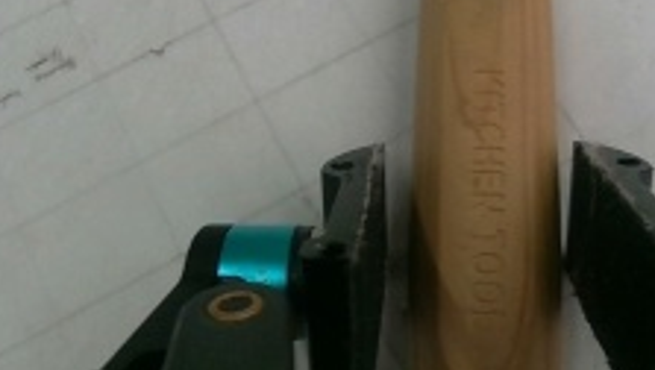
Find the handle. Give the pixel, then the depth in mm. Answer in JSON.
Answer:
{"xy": [483, 45], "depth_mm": 88}

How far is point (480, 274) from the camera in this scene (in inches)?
3.10

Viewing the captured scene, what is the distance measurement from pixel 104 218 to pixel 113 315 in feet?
0.056

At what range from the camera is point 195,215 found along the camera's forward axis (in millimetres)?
115

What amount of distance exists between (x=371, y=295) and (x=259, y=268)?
1.4 centimetres

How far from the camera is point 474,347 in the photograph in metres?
0.077

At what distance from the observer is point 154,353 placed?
69mm

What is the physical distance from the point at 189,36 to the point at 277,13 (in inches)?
0.68

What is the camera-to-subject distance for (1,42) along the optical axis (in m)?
0.131

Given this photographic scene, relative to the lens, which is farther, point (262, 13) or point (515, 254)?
point (262, 13)

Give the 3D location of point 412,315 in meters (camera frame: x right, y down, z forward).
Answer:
(0.012, 0.017, 0.084)

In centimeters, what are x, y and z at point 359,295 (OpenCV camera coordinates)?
(0.4, 1.2, 7.0)

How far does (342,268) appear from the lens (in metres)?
0.066

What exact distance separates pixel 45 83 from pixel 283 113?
46 millimetres

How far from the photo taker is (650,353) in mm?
65

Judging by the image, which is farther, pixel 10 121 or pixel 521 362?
pixel 10 121

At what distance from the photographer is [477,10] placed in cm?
9.0
